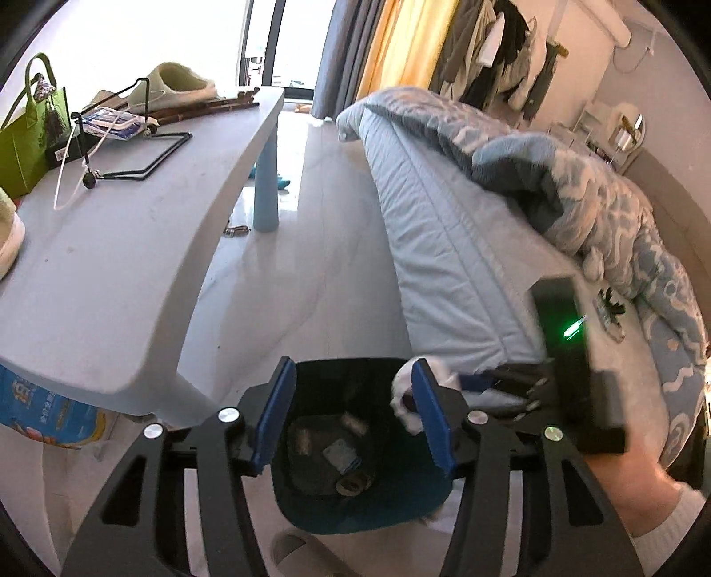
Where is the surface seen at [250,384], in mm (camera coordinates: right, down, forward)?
(-228, 202, 556)

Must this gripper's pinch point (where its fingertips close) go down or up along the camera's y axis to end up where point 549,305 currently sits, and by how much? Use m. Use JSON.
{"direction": "up", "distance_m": 0.029}

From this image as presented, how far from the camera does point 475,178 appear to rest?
1.338 feet

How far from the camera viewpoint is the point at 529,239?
1.080 ft

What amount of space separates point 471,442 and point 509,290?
271 millimetres

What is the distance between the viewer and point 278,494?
0.747 ft

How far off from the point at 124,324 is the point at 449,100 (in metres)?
1.12

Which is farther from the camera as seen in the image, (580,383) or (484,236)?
(484,236)

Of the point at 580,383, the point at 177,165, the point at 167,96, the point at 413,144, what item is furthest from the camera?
the point at 413,144

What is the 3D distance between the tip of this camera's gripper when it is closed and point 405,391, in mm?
103

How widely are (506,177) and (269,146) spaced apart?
586 millimetres

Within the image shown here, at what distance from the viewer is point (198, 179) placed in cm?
23.5

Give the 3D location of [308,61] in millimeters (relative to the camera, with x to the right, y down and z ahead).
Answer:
(-343, -1796, 1509)

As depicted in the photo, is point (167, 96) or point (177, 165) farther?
point (167, 96)

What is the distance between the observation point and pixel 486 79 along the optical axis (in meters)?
1.19

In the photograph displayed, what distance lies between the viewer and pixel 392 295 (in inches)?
31.41

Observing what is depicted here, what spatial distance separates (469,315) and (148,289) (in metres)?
0.35

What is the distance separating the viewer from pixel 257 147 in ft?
1.12

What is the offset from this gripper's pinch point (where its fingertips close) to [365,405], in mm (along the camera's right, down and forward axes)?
(23, 185, 376)

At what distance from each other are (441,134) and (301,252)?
20.91 inches

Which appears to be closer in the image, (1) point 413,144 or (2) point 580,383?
(2) point 580,383

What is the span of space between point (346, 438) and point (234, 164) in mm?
527

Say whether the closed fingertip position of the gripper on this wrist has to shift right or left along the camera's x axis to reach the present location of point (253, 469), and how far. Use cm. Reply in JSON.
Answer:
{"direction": "left", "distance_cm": 2.9}

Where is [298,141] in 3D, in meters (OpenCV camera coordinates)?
(-0.299, -0.840, 1.313)

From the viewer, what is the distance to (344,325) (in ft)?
2.31

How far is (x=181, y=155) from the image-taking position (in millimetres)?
259

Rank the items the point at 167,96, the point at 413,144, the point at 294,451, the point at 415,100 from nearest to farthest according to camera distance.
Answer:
the point at 167,96 < the point at 294,451 < the point at 413,144 < the point at 415,100
